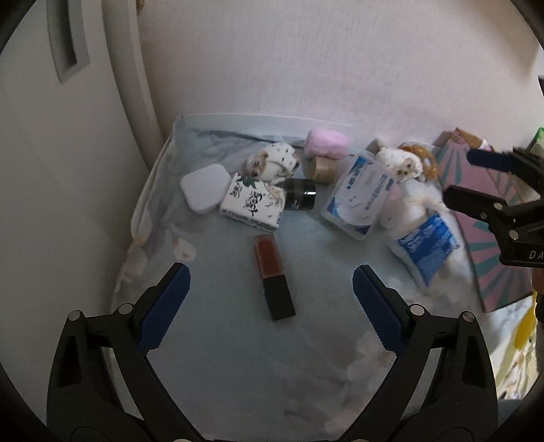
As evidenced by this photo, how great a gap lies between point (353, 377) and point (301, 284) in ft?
0.390

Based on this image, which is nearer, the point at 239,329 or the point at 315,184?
the point at 239,329

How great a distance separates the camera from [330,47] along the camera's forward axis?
0.536 ft

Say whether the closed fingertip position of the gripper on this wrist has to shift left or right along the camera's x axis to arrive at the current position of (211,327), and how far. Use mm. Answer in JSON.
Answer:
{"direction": "left", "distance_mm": 56}

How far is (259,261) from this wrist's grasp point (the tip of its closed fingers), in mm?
88

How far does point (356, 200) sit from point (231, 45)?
0.746ft

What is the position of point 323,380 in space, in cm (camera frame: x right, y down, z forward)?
(5.2, 15.4, 15.5)

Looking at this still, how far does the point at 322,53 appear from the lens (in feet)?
0.559

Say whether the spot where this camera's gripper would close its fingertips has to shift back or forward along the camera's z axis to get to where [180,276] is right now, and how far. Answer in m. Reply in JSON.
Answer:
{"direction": "back", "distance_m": 0.037}

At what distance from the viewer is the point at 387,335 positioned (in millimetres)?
66

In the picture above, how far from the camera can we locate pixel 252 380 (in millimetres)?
154

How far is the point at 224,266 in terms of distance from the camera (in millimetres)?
216

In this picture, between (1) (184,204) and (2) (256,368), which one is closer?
(2) (256,368)

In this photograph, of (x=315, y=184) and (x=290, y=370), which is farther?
(x=315, y=184)

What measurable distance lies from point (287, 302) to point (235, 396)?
11.0 centimetres

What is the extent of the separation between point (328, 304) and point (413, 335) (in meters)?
0.157

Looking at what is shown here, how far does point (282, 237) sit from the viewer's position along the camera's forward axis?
0.241 meters

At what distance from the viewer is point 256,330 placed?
183mm

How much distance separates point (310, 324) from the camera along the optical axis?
0.189m

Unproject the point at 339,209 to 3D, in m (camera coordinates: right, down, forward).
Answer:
(0.080, -0.014, 0.233)

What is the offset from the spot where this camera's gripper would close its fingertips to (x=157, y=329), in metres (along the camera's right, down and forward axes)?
(-0.045, 0.009, -0.063)

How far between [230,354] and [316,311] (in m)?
0.096

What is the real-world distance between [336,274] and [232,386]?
0.161 m

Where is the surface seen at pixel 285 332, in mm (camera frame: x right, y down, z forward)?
(15, 107, 184)

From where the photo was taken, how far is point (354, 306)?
7.88 inches
